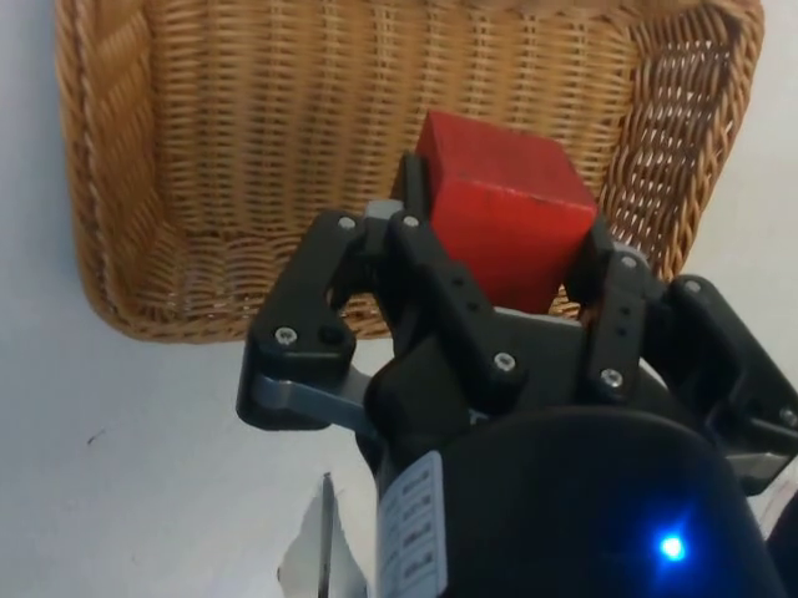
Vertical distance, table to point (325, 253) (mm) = 213
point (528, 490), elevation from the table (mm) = 293
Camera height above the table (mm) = 359
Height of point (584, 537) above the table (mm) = 301
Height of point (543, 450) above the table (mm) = 286
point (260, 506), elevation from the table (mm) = 0
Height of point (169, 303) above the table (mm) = 51
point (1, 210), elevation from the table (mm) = 0
